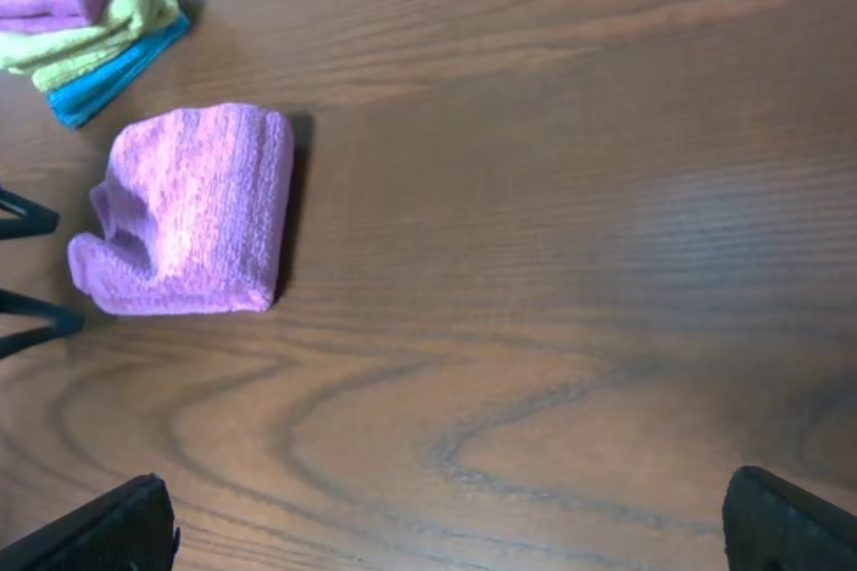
The purple terry cloth at pixel (190, 195), relative to the gripper: left side or right side? Tell me briefly.

Easy: left.

I want to know how far the purple terry cloth at pixel (190, 195) is from the camera. No need to be exact. Tell me briefly.

345 mm, roughly.

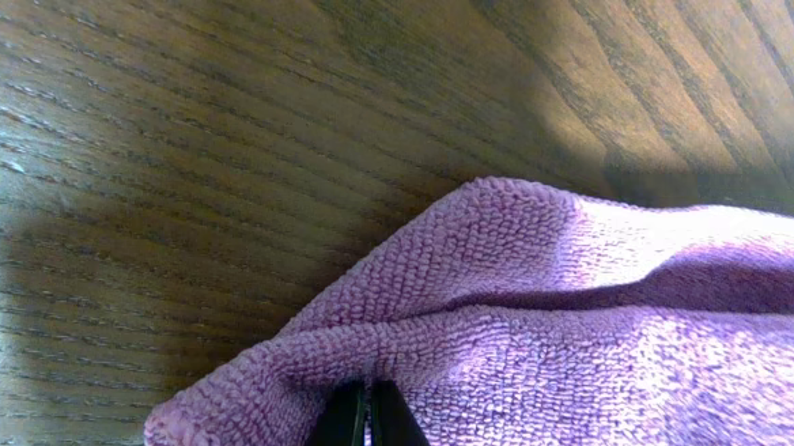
The purple terry cloth at pixel (573, 320), relative to the gripper: left side or right side? Tell me briefly.

Easy: right.

I want to know how far the purple terry cloth at pixel (573, 320) is from the camera. No need to be exact. Tell me briefly.

105 mm, roughly.

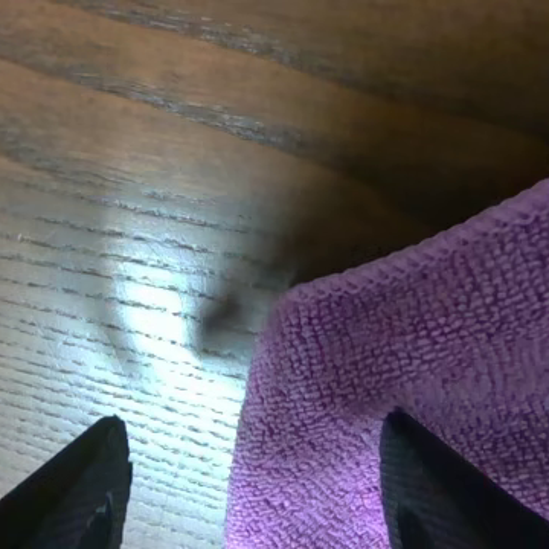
The purple terry cloth at pixel (542, 328), relative to the gripper: left side or right side? Tell me briefly.

Easy: right.

I want to know how far the purple terry cloth at pixel (542, 328) is from the camera. No need to be exact. Tell me briefly.

81 mm, roughly.

